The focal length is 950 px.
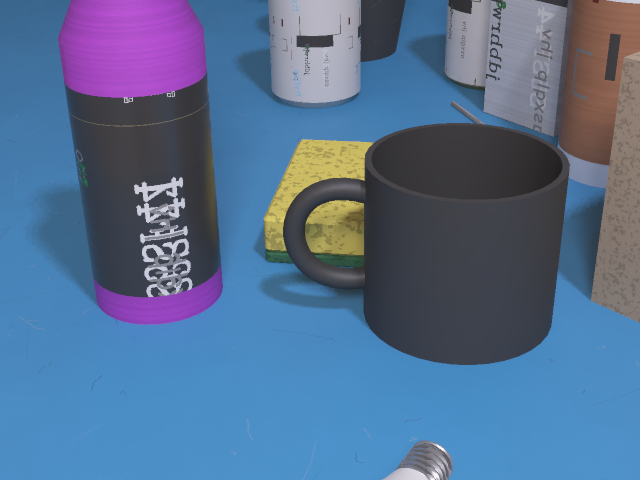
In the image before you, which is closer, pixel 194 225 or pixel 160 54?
pixel 160 54

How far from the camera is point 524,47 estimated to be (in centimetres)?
63.6

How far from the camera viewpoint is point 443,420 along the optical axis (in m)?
0.377

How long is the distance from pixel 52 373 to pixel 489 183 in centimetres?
22.1

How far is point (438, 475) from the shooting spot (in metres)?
0.324

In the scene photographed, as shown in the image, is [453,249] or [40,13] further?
[40,13]

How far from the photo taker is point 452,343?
406 millimetres

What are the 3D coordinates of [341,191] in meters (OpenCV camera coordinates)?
(0.009, -0.021, 0.415)

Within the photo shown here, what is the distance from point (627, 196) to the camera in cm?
42.0

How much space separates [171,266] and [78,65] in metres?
0.098

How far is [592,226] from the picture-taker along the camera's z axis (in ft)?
1.719

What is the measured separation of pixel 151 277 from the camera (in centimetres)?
43.1

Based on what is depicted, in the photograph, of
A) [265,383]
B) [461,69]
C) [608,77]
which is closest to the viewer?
[265,383]

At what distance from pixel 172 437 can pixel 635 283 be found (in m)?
0.218

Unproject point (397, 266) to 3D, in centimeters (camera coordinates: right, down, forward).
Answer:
(3.3, 1.1, 40.2)

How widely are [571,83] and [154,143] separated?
276mm

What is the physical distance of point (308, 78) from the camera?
68.4cm
